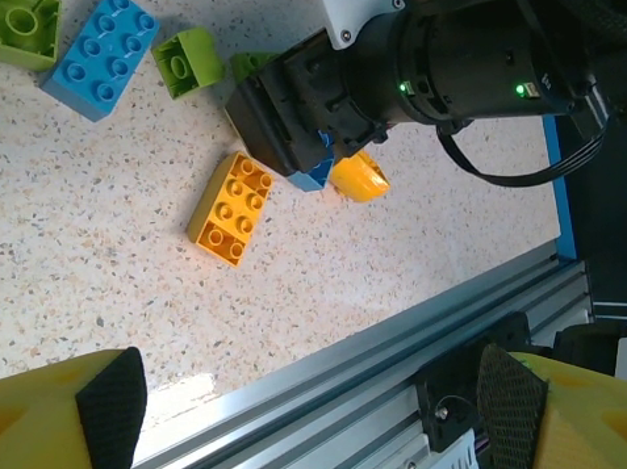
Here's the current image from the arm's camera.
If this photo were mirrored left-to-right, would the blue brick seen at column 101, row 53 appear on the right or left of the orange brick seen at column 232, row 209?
right
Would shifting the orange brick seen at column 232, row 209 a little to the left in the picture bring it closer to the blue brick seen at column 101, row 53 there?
yes
